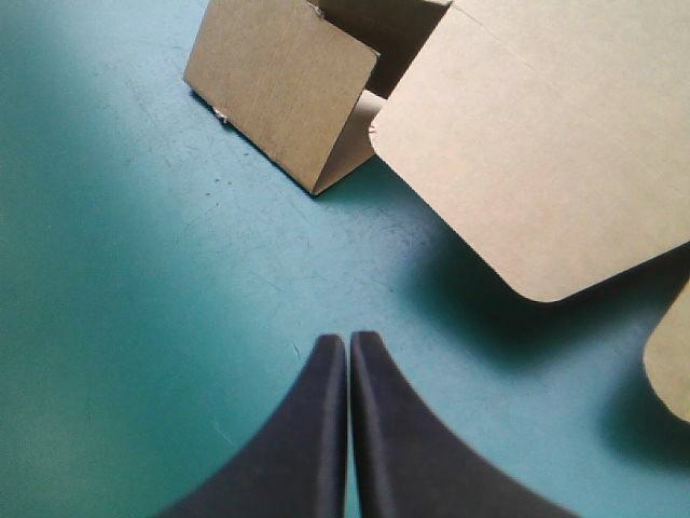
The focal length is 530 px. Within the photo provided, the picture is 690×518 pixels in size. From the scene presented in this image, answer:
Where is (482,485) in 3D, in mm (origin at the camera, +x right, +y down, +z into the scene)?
(17, 30, 63)

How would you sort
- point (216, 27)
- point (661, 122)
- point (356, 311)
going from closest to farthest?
point (661, 122) < point (356, 311) < point (216, 27)

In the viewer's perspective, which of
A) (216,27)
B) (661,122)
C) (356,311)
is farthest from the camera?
(216,27)

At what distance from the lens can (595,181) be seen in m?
0.23

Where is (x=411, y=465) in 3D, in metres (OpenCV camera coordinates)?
(0.009, 0.030, 0.069)

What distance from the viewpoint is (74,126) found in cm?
44.1

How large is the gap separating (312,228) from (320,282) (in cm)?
4.2

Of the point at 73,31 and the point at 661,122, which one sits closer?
the point at 661,122

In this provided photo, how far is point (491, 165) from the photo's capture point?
251mm

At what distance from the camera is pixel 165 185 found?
38.6cm

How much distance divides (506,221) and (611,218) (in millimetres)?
43

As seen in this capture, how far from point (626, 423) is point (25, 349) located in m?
0.33

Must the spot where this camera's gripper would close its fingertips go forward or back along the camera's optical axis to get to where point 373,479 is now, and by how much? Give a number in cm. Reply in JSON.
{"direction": "back", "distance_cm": 5.3}

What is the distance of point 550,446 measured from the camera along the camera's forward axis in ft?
0.81

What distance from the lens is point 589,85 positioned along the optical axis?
9.19 inches

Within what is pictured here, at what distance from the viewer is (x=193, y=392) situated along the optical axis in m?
0.29

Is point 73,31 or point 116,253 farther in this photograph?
point 73,31

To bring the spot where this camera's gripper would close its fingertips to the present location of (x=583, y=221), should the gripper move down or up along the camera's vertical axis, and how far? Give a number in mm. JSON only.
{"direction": "up", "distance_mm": 36}

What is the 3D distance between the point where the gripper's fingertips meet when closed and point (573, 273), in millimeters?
147

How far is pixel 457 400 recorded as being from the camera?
26.6 centimetres

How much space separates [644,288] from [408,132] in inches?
5.98

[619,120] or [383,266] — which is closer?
[619,120]

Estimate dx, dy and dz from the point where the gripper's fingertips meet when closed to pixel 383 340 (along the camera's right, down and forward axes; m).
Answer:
(0.021, 0.028, 0.171)

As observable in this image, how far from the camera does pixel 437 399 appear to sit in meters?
0.27

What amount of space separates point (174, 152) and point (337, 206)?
14.3cm

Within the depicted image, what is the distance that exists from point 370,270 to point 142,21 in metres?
0.38

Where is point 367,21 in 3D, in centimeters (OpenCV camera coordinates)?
(1.7, -13.7, 34.7)
